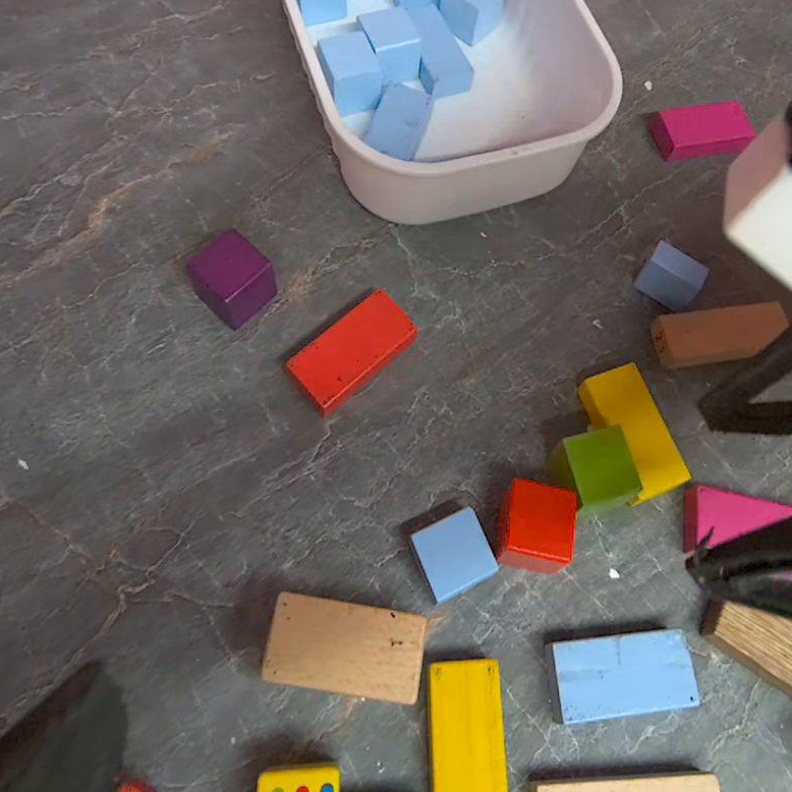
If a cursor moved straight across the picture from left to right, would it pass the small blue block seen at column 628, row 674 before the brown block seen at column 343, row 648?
No.
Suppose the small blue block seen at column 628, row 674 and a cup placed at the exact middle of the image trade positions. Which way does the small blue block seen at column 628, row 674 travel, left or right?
Left.
